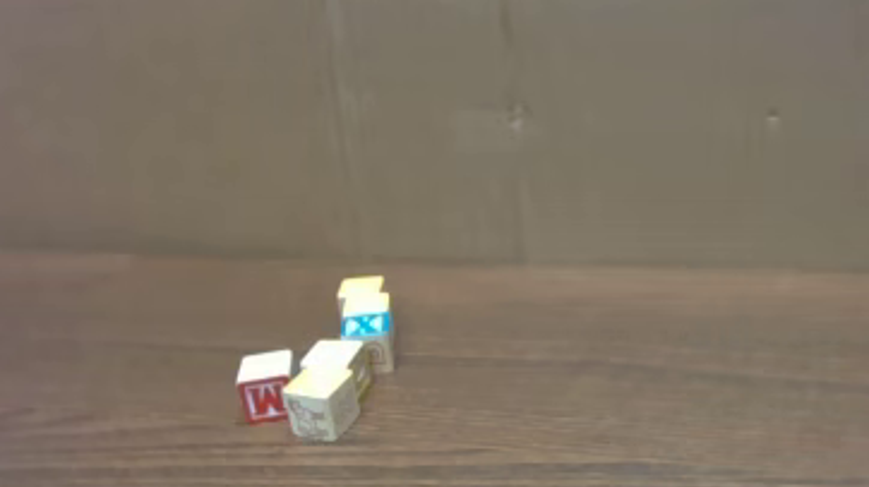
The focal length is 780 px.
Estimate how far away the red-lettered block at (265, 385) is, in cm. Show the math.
True size: about 4.0 cm
Edges: (265, 353), (265, 421)
Size in pixels = 421 - 353 = 68 px
Depth = focal length * true size / size in pixels = 780 * 4.0 / 68 = 45.9 cm
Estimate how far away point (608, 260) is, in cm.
64.3
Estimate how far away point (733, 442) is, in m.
0.42
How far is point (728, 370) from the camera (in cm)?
48.4
